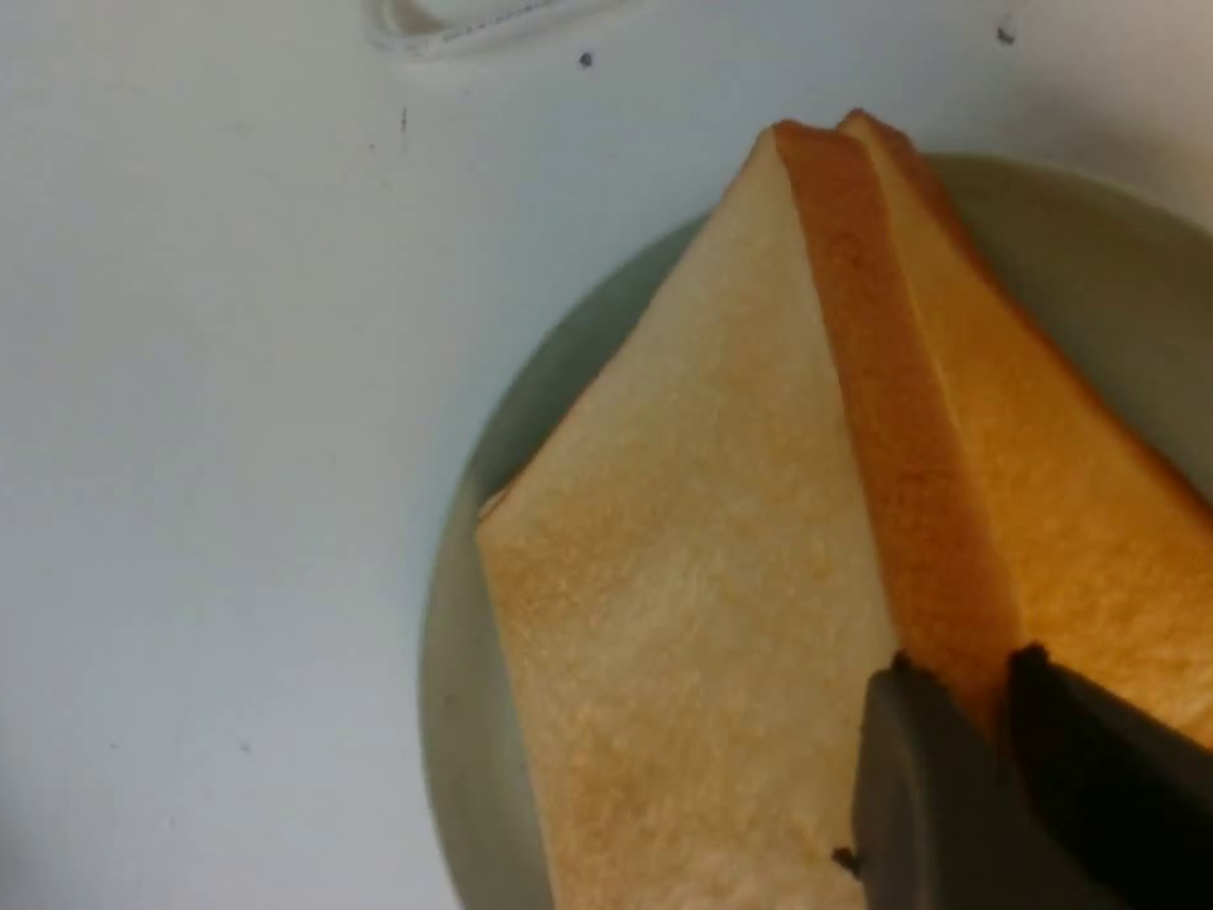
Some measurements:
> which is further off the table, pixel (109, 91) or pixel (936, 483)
pixel (936, 483)
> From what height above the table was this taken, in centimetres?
22.4
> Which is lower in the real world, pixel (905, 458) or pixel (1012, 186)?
pixel (1012, 186)
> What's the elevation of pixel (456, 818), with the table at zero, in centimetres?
1.7
